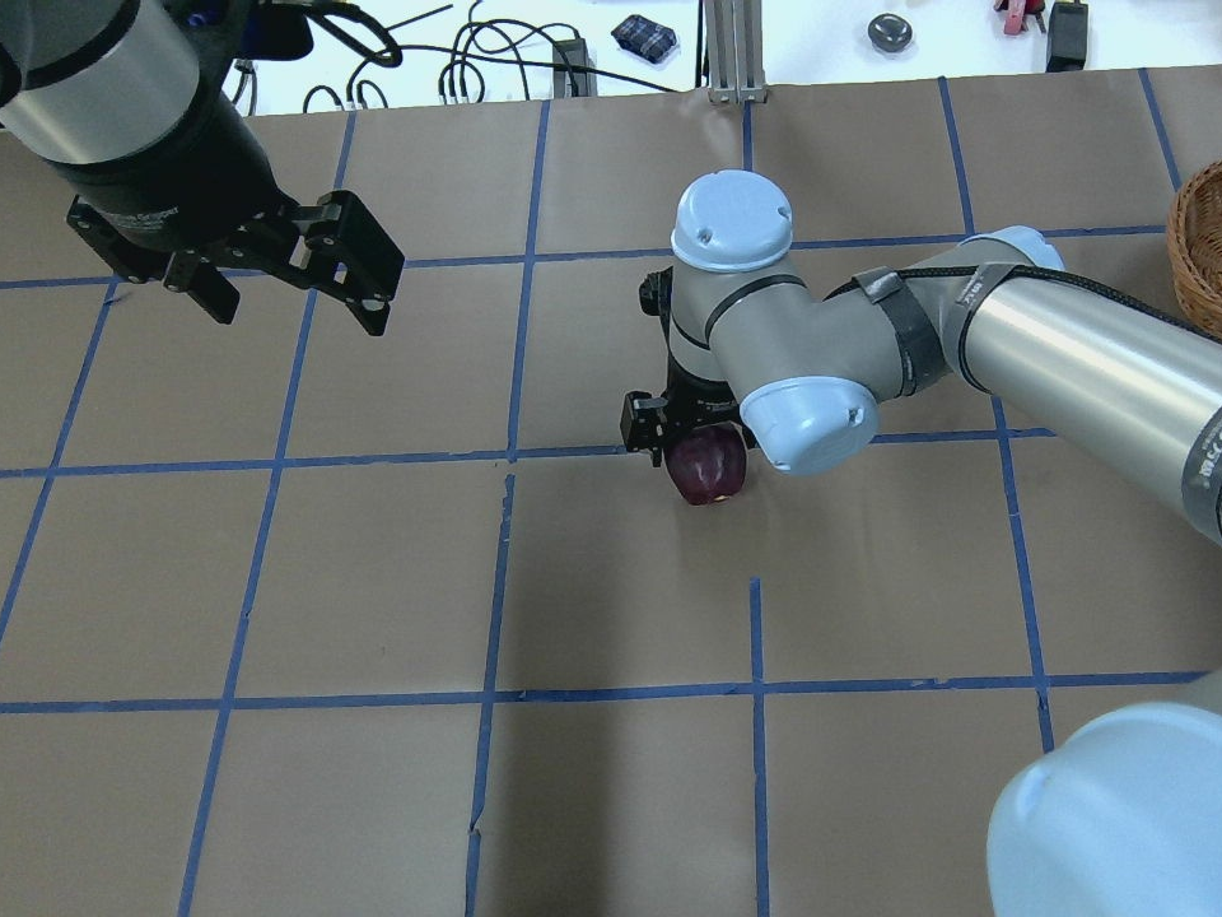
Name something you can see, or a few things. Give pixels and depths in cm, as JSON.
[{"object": "dark blue small pouch", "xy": [646, 38], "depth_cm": 120.9}, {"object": "aluminium frame post", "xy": [732, 28], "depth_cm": 97.4}, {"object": "black power adapter", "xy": [1066, 45], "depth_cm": 115.4}]
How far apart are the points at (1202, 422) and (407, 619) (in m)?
0.699
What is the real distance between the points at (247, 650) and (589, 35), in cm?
90.2
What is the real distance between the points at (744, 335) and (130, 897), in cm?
70.2
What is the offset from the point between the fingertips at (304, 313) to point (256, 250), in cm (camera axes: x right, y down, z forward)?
1.8, -1.7, -8.7
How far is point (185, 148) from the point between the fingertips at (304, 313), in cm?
16.3
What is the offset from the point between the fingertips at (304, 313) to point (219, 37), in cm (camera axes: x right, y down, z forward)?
3.3, -9.4, -14.4
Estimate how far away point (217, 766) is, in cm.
78.3
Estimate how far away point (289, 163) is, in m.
1.076
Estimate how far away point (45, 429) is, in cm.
94.3
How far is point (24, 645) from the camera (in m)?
0.836
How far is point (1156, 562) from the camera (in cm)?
81.2
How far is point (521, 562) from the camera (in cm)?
84.4
